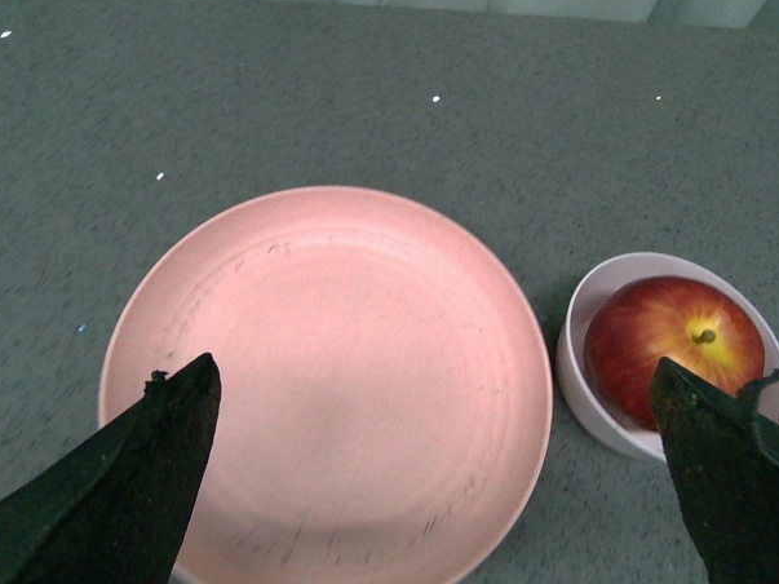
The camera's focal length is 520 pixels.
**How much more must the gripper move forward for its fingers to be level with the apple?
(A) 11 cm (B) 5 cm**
A

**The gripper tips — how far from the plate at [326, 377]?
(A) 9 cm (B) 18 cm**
B

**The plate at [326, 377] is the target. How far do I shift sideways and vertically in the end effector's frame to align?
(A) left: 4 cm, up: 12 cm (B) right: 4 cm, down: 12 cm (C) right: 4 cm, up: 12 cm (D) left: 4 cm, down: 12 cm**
D

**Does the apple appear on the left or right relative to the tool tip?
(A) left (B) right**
B

